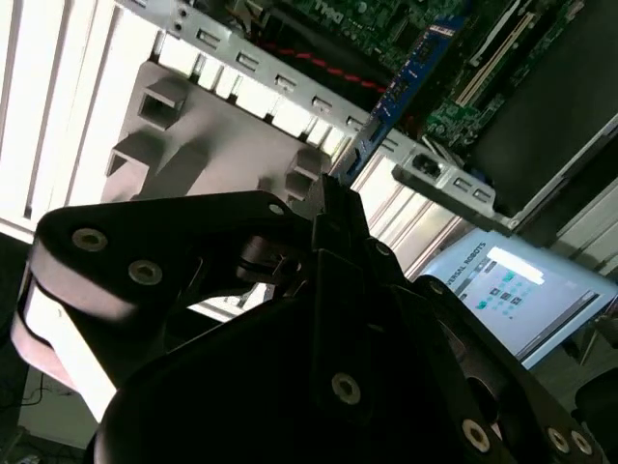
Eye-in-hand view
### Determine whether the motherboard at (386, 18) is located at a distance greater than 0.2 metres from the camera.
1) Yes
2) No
1

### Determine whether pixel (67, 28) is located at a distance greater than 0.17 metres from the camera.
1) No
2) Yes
2

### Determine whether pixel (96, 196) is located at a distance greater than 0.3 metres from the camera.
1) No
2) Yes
2

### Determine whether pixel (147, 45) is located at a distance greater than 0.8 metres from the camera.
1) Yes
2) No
2

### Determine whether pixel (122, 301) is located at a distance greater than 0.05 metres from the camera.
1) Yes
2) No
1

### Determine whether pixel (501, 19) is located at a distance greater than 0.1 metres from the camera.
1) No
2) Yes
2

